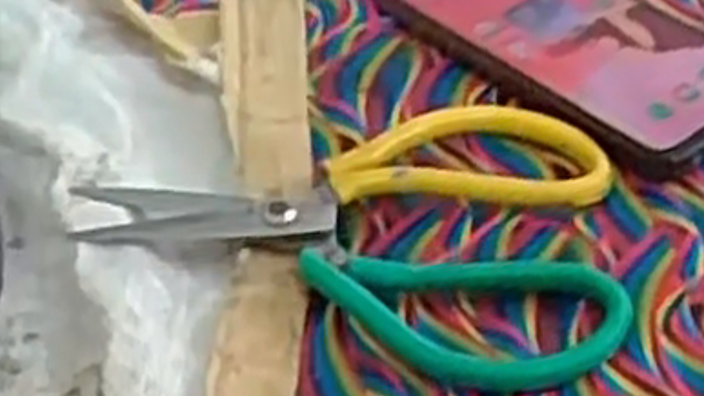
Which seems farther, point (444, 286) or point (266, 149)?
point (266, 149)

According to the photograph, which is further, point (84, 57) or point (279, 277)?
point (84, 57)

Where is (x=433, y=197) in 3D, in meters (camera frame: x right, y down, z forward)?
(0.030, 0.000, 0.493)

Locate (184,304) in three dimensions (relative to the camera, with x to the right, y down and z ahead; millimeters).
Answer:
(-56, 36, 458)

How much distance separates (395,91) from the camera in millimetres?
548

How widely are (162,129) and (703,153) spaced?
0.661ft

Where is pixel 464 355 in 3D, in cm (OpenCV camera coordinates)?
(3.6, 5.0, 43.6)

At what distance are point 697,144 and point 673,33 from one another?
0.069 meters

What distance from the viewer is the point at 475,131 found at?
1.707ft

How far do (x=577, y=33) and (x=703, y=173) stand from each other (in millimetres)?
88

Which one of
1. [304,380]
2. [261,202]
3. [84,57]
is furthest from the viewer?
[84,57]

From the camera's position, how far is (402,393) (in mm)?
434

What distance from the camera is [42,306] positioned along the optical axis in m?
0.465

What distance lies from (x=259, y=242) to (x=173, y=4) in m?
0.172

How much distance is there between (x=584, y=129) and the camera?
51.1cm

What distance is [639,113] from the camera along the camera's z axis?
0.515 m

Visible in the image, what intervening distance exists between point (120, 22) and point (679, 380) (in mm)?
275

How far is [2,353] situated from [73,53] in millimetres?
135

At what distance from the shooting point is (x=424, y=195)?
49.3 centimetres

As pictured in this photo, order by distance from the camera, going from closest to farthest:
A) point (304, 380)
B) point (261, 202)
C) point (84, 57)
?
point (304, 380)
point (261, 202)
point (84, 57)

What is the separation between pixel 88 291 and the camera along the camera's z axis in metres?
0.456

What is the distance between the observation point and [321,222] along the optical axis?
47.3 cm

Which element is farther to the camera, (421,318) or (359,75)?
(359,75)
